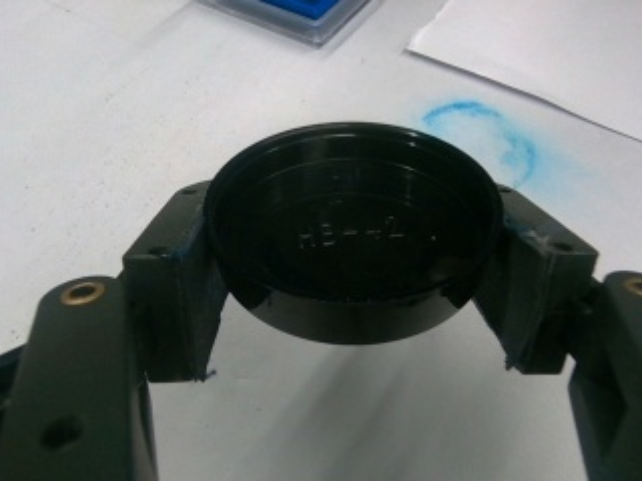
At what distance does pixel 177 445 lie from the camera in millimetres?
127

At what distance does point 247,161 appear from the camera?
103 millimetres

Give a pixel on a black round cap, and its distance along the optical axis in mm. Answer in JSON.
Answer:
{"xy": [352, 227], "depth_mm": 107}

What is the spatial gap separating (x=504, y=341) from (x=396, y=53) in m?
0.156

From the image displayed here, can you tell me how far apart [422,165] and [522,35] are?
13.9 cm

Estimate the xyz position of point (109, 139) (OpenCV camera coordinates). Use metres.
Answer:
(-0.095, -0.045, 0.194)

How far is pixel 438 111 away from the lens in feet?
0.598

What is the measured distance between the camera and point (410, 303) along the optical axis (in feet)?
0.249

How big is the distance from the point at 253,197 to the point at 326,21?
13.7 cm

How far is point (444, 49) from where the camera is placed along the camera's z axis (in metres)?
0.200

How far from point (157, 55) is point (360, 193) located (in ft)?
0.543

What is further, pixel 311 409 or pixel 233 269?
pixel 311 409

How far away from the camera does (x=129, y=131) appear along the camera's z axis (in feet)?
0.641

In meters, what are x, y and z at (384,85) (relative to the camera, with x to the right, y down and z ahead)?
(0.028, -0.069, 0.193)

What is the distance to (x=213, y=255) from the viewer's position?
90 mm

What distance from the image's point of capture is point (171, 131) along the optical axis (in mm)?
193

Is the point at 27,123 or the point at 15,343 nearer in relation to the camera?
the point at 15,343

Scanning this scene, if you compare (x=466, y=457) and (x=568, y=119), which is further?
(x=568, y=119)
